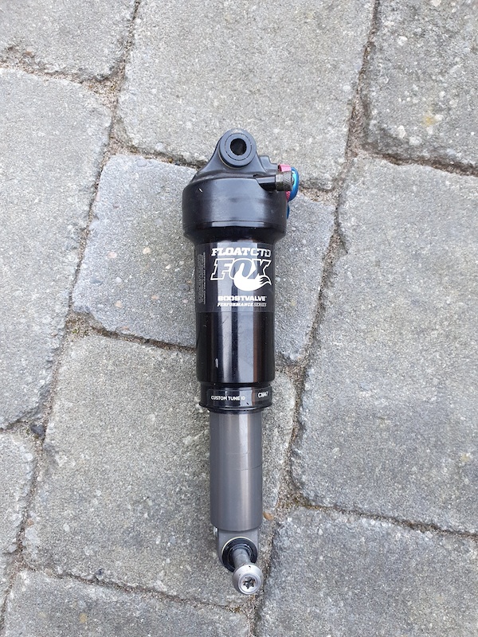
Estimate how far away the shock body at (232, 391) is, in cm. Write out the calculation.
Edges: (253, 137), (218, 549)
Real span ≈ 20.6 cm
Span in the image = √((253 − 218)² + (549 − 137)²) = 413 px
Focal length ≈ 480 px
Depth = focal length × real span / span in the image = 480 × 20.6 / 413 = 23.9 cm
